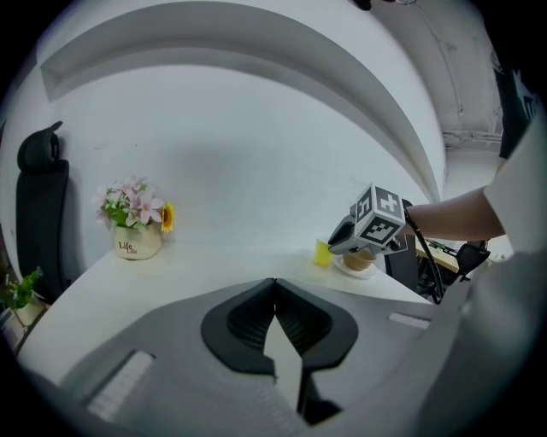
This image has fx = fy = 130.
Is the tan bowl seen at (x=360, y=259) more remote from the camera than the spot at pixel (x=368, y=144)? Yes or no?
No.
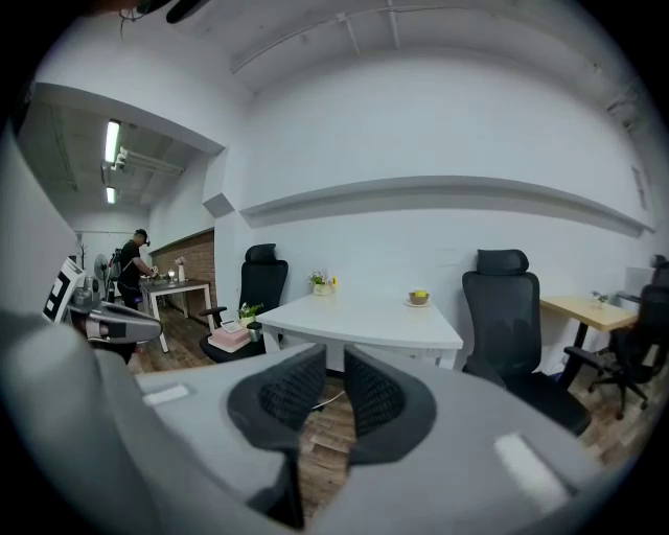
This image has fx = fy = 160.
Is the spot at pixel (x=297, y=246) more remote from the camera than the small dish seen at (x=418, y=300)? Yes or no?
Yes.
